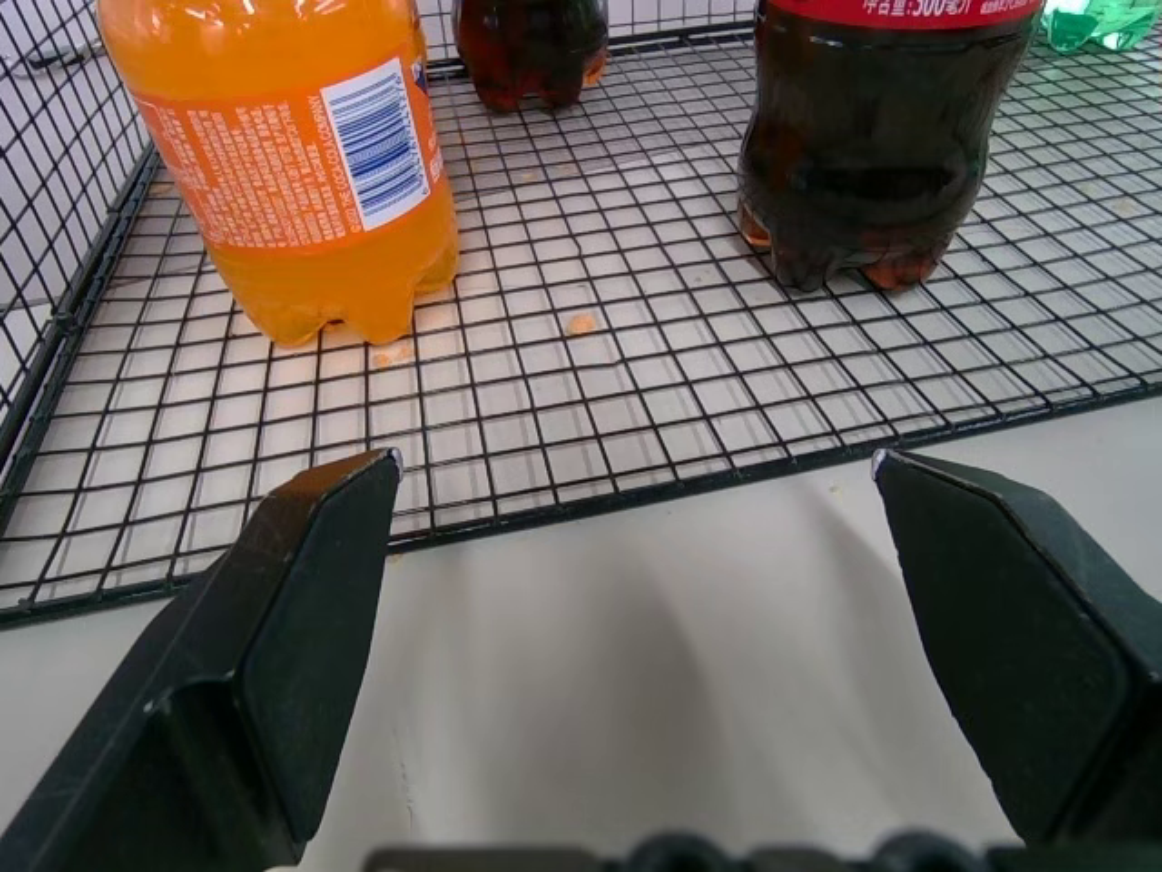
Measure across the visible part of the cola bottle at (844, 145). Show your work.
Real size ≈ 5.9 cm
Opposite edges: (741, 145), (988, 145)
Apparent size = 988 - 741 = 247 px
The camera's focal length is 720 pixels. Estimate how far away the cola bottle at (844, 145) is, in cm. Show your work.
Depth = focal length · real size / apparent size = 720 · 5.9 / 247 = 17.2 cm
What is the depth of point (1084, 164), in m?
0.255
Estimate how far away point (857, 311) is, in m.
0.199
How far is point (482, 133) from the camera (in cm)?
29.1
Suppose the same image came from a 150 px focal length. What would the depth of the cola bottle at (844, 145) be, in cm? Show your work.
Depth = focal length · real size / apparent size = 150 · 5.9 / 247 = 3.6 cm
